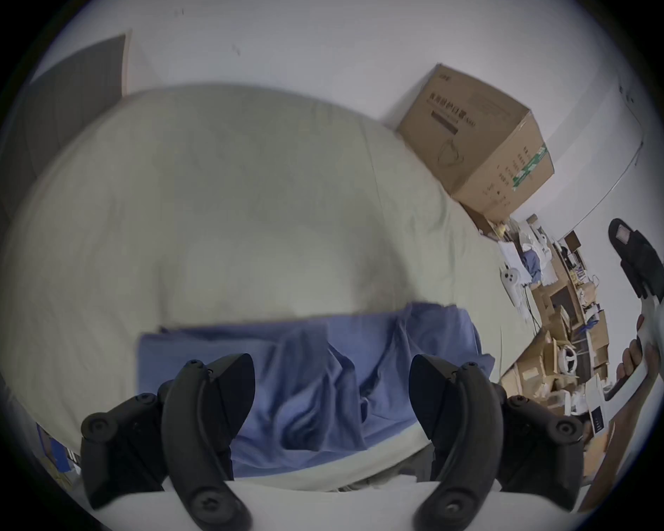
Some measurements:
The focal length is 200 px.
Which of the two, the spot at (337,230) or the spot at (418,326), is further from the camera? -> spot at (337,230)
How far does the spot at (336,281) lie from the point of view of this shot (cm)? Leave out the unit. -> 26
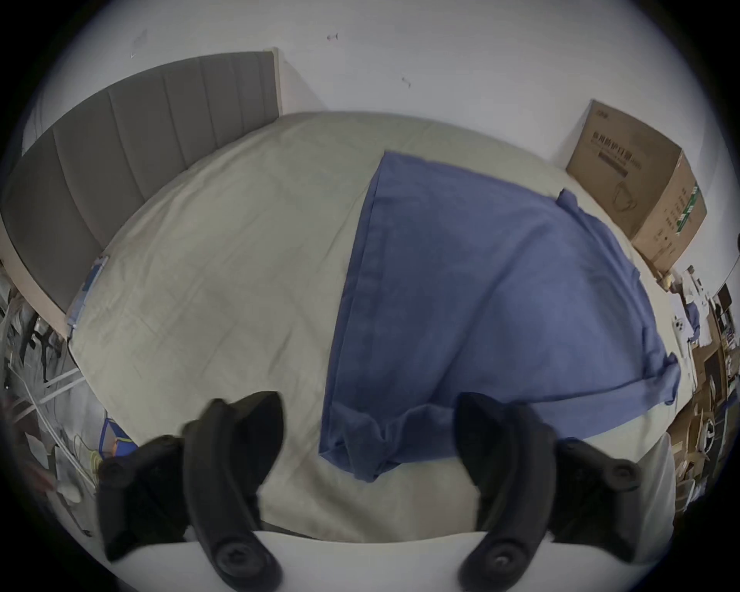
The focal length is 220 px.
Which of the two, the spot at (514,328) or the spot at (216,362), is further from the camera? -> spot at (514,328)
How far does the spot at (366,405) lie from the point of view of this shot (cm)? Leave out the unit. -> 13
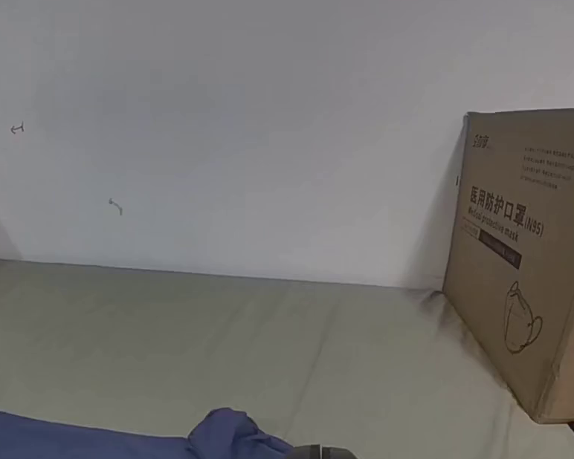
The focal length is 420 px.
How far does the spot at (92,418) lie from the point of view of this shot (cm)? Leave out the unit. -> 51
